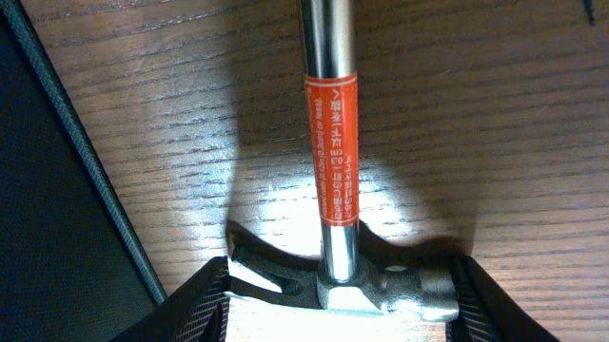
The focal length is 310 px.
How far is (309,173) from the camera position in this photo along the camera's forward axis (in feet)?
0.283

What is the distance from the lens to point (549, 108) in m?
0.072

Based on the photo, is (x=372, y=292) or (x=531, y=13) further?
(x=372, y=292)

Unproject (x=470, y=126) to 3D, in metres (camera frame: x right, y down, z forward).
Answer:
(0.042, -0.011, 0.076)

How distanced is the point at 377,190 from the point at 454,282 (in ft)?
0.105

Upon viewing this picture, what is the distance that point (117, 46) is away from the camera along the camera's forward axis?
74 mm

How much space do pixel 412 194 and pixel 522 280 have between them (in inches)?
2.00

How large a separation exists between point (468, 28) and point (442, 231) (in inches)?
2.18

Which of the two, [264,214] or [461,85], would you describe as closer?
[461,85]

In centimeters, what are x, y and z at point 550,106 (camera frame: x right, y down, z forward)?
(5.8, -1.5, 7.2)

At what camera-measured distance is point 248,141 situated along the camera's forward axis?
0.083 meters

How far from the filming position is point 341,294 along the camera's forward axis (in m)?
0.086

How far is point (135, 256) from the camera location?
10.5 cm

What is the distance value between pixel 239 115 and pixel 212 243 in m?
0.046

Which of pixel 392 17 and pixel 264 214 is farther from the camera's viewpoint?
pixel 264 214

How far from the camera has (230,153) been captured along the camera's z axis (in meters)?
0.085

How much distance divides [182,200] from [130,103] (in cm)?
3.2

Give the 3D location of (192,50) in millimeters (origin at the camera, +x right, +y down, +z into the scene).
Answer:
(-26, -28, 73)

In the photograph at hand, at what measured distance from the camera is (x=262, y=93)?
0.077 metres

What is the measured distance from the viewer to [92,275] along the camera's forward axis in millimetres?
89

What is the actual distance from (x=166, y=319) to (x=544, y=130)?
97 millimetres
